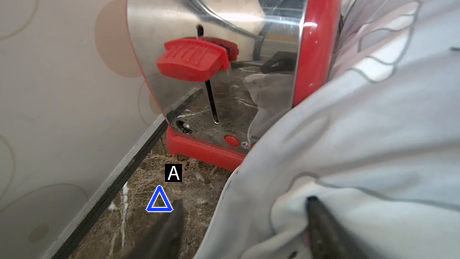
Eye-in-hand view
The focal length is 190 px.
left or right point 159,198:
left
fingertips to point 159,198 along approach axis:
82 mm
